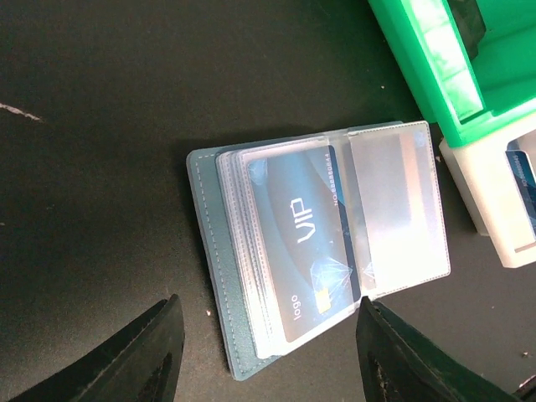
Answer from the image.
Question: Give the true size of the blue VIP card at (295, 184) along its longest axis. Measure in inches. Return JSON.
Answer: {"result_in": 3.3}

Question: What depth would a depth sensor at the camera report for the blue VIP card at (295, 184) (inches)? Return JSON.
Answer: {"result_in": 6.1}

